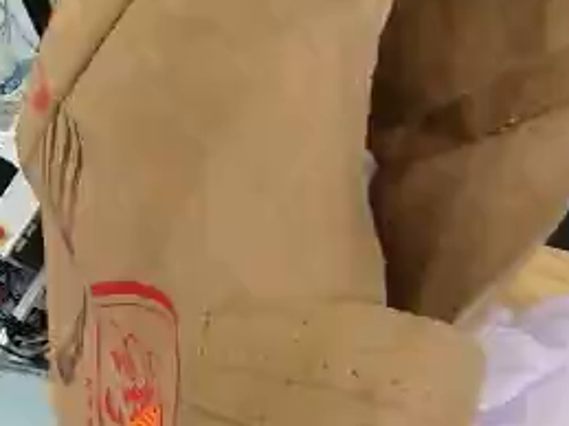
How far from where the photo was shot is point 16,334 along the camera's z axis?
864 mm

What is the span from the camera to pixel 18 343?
86.2cm

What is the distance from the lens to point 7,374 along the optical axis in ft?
3.808

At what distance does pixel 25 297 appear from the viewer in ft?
2.882
